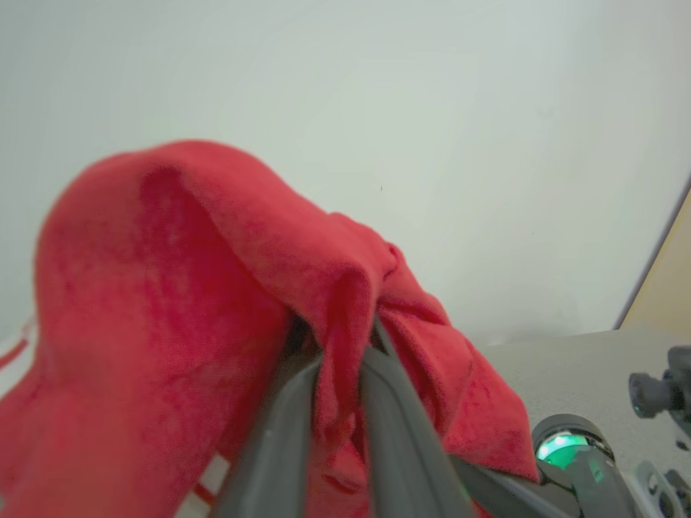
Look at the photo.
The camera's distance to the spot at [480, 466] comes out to 148 mm.
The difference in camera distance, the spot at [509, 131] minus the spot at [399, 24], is 214 mm.
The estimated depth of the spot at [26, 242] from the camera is 464 mm.
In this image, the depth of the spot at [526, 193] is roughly 946 mm.
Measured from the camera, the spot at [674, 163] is 1291 mm away.
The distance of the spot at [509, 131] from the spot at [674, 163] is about 928 mm.
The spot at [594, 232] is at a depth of 1178 mm.
